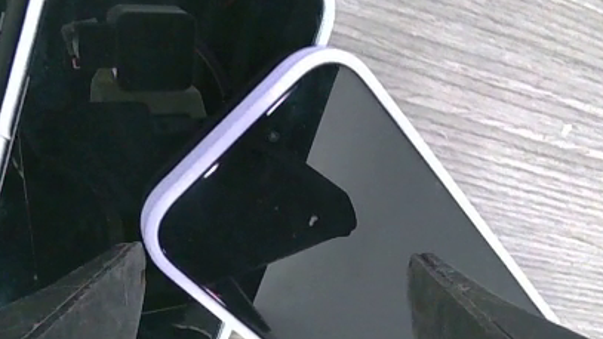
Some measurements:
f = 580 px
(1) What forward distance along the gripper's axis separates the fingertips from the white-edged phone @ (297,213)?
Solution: 2.1 centimetres.
